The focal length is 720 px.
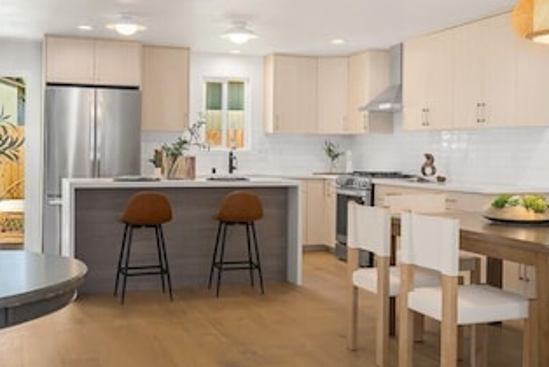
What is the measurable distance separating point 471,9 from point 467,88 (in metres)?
0.83

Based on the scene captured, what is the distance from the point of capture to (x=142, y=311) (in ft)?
18.0

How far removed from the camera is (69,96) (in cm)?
759

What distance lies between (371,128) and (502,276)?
375cm

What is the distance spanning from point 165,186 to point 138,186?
0.74 feet

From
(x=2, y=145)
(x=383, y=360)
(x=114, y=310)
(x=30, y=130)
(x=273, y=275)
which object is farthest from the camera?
(x=30, y=130)

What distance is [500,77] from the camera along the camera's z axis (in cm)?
605

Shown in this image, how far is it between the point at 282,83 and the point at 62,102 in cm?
255

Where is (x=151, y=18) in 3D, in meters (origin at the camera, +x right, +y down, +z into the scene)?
(-1.11, -1.50, 6.61)

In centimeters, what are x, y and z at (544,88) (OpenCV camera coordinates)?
(222, -78, 573)

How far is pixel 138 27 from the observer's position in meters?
6.65

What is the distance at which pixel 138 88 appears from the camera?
790 centimetres

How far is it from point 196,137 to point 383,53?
2440mm

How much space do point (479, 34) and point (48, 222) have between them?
4750 mm

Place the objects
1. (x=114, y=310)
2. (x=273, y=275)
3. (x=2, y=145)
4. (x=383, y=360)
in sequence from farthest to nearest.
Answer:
1. (x=273, y=275)
2. (x=114, y=310)
3. (x=383, y=360)
4. (x=2, y=145)

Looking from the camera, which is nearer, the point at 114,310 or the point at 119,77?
the point at 114,310

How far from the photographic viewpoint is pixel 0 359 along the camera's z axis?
4290 millimetres

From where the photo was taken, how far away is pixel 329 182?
27.9 ft

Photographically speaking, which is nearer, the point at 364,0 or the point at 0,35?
the point at 364,0

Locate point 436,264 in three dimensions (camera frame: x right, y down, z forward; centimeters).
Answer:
(79, 40, 350)

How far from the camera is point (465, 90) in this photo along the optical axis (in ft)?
21.1

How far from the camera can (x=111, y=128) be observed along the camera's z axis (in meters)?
7.71

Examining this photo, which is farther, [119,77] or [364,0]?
[119,77]
